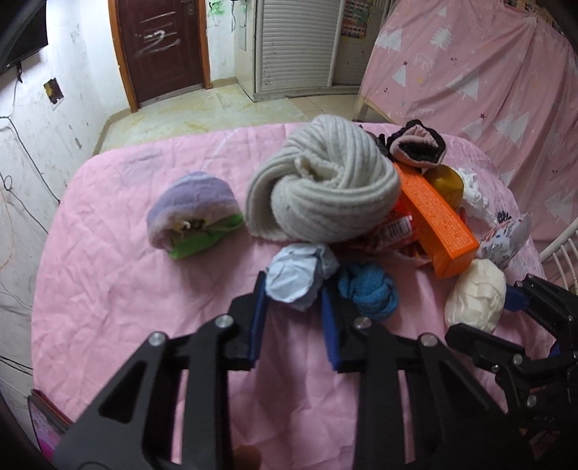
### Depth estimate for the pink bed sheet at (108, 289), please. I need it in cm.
10.7 centimeters

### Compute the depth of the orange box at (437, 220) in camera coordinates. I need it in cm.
11.1 centimeters

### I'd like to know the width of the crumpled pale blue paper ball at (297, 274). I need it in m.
0.028 meters

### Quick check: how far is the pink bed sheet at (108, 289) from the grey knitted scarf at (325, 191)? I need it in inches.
5.9 inches

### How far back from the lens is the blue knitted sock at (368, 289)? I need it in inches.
4.0 inches

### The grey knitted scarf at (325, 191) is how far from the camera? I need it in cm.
9.0 centimeters

